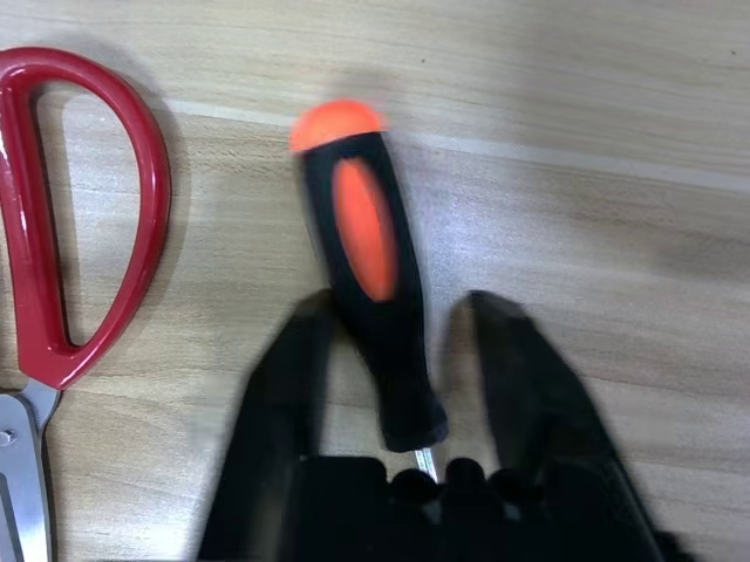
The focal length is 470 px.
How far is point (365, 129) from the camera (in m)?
0.104
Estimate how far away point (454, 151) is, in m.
0.117
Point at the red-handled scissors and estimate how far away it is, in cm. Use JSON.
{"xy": [70, 224], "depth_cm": 11.9}
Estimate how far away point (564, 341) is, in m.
0.120
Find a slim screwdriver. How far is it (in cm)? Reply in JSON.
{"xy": [369, 317], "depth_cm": 10.4}
